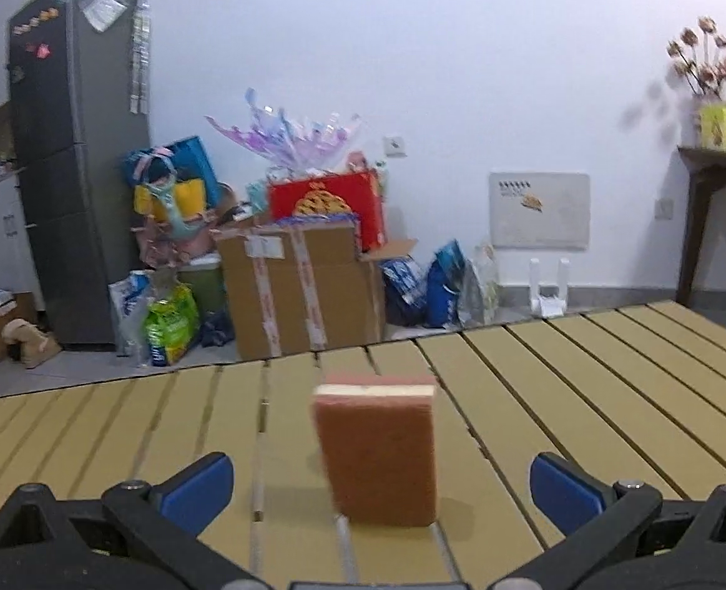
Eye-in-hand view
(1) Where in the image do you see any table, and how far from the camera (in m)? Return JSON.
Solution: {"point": [603, 399], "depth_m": 0.38}
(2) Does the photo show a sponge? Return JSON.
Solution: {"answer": true}
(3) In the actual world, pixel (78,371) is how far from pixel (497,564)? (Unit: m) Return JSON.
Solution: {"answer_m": 2.13}
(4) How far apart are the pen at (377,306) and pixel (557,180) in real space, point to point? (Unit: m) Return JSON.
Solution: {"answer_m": null}
